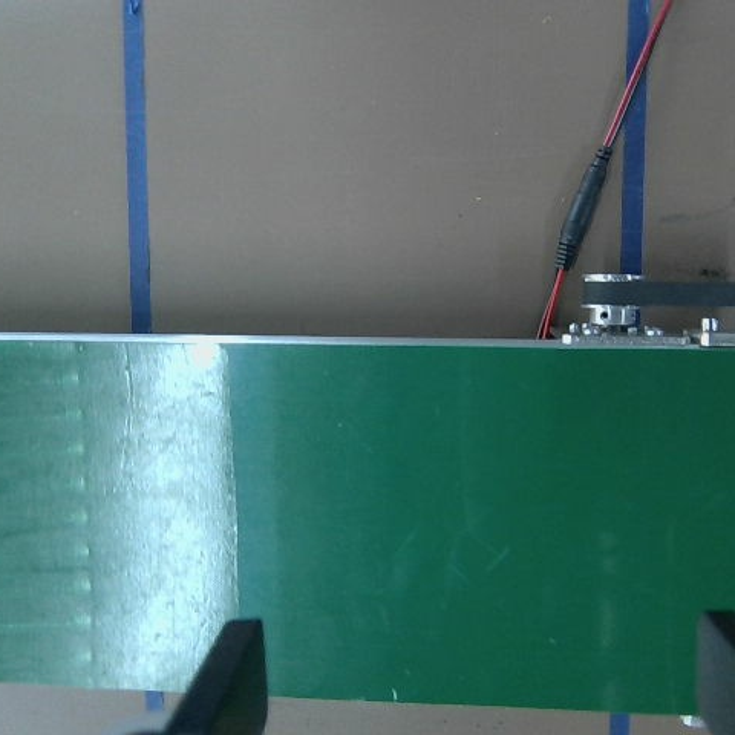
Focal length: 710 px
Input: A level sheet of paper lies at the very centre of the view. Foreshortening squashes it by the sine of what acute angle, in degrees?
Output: About 80 deg.
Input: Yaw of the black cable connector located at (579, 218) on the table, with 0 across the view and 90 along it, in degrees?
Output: About 70 deg.
